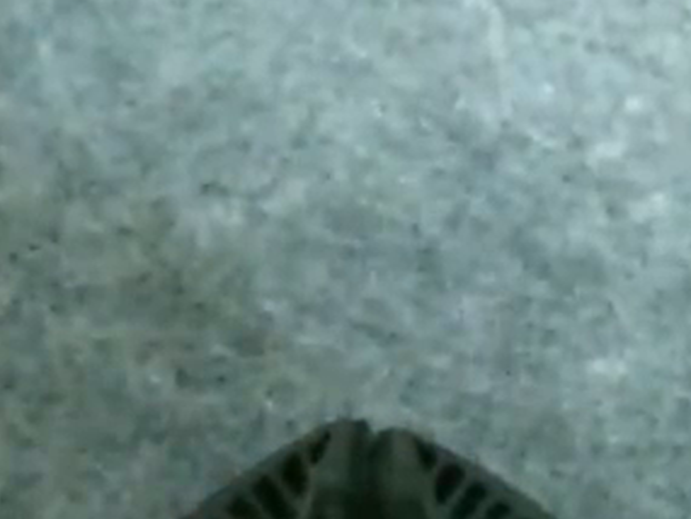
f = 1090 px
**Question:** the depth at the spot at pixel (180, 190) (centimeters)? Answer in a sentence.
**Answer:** From where the picture was taken, the spot at pixel (180, 190) is about 15.5 centimeters away.

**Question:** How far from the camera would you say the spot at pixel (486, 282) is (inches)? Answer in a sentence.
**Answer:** The spot at pixel (486, 282) lies at roughly 6.1 inches from the camera.

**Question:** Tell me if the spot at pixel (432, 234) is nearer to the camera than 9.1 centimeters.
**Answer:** nope

